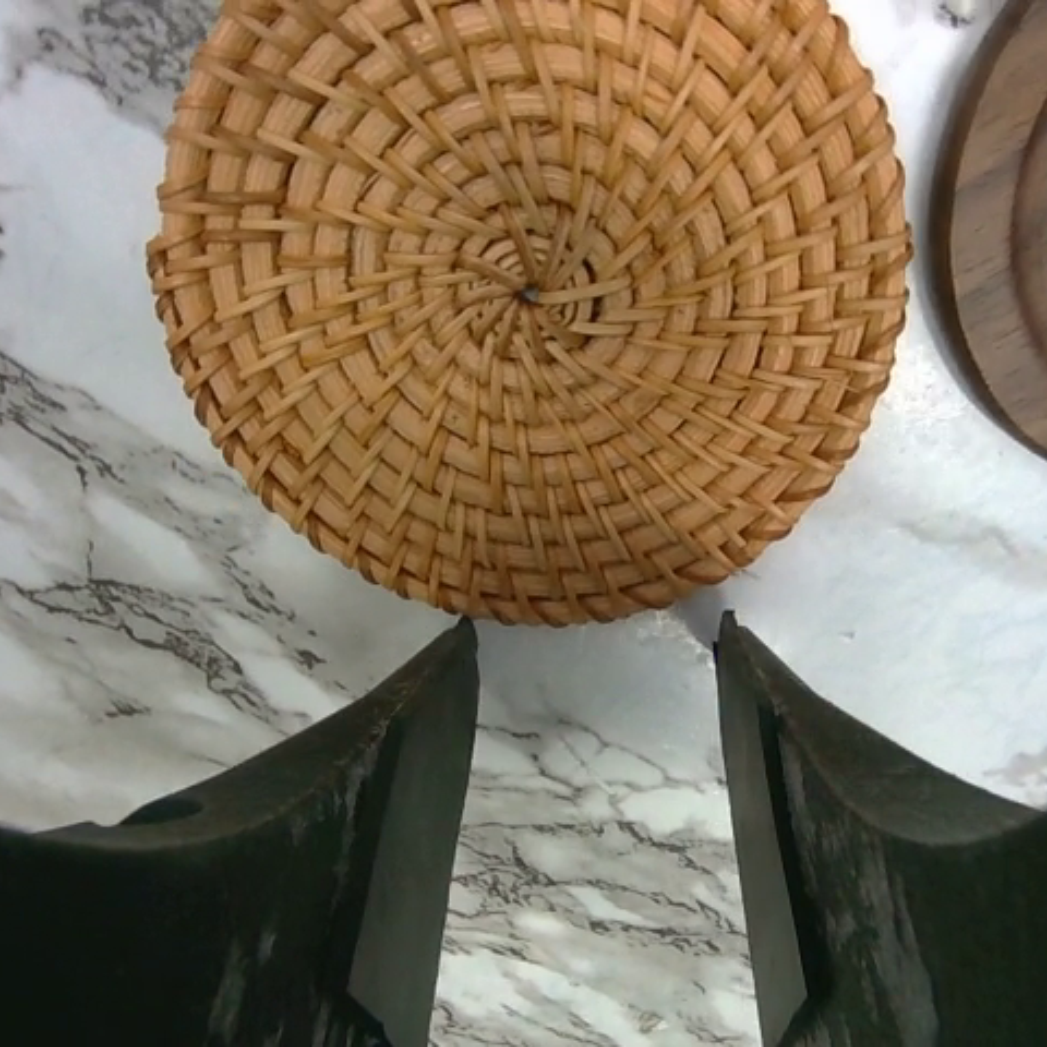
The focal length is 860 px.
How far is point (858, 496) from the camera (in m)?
0.14
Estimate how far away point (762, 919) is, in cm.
10.0
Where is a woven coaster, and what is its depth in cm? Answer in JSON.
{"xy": [531, 282], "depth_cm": 12.2}
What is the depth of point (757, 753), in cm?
10.0
